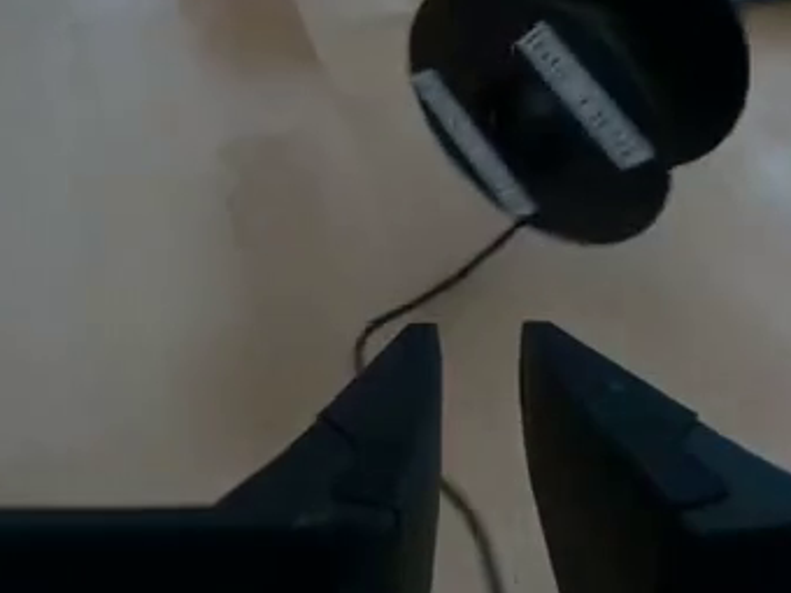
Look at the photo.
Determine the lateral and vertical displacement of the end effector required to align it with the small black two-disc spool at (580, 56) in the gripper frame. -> Right by 2.2 cm, then up by 3.5 cm
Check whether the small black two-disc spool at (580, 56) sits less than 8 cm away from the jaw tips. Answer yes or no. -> Yes
